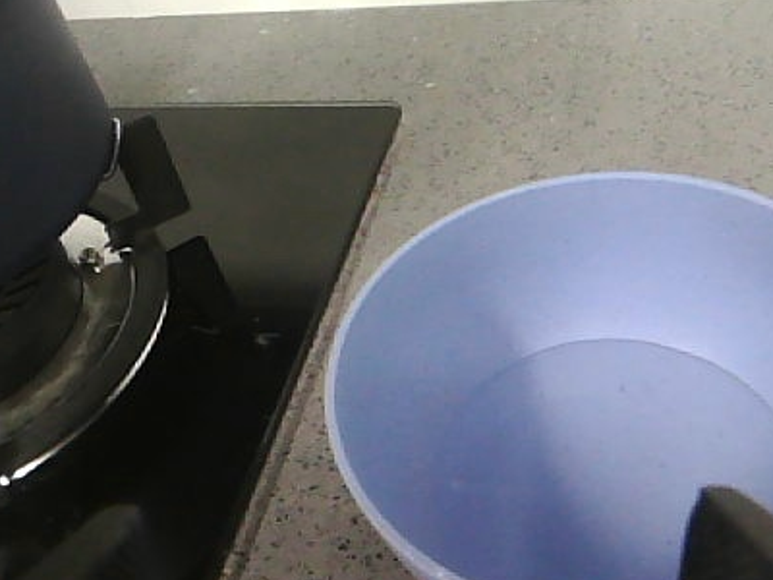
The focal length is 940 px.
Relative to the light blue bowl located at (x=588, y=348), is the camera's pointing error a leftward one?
Yes

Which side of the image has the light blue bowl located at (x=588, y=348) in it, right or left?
Right

